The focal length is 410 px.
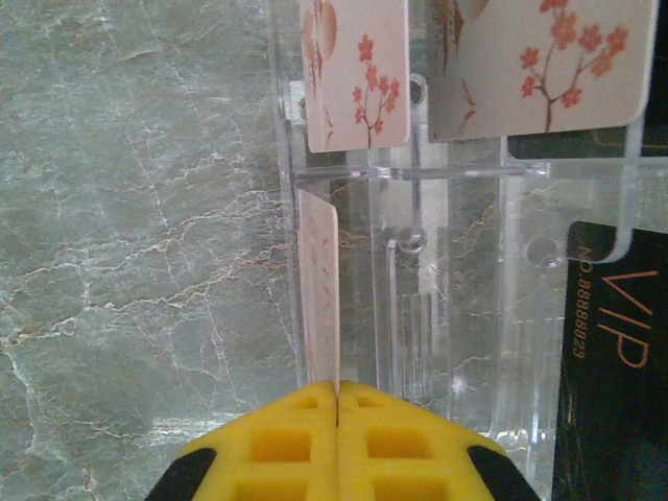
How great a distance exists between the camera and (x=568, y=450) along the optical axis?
90 mm

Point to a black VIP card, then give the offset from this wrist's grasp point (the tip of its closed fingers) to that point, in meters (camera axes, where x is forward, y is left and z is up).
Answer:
(616,346), offset (-0.018, -0.052, 0.017)

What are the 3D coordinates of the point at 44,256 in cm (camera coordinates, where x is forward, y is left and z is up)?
(13.0, 9.5, -0.3)

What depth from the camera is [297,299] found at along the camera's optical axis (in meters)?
0.136

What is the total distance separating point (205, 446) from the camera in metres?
0.064

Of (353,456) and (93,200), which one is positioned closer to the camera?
(353,456)

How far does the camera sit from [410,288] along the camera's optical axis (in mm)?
136

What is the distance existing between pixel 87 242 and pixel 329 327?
87mm

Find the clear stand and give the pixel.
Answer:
(459, 262)

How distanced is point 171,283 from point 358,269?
61 millimetres

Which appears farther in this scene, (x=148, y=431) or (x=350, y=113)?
(x=148, y=431)

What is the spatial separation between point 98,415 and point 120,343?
0.030 m

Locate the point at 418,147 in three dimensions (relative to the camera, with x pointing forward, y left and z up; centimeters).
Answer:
(12.5, -2.5, 3.1)

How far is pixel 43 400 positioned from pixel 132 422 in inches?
1.23

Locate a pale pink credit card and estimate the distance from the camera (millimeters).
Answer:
(320, 293), 105 millimeters

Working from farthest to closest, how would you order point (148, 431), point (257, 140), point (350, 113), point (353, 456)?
point (148, 431) > point (257, 140) > point (350, 113) > point (353, 456)

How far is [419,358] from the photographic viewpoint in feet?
0.466

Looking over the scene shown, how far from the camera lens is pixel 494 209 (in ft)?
0.429

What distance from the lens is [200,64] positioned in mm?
119

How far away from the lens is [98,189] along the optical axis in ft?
0.413
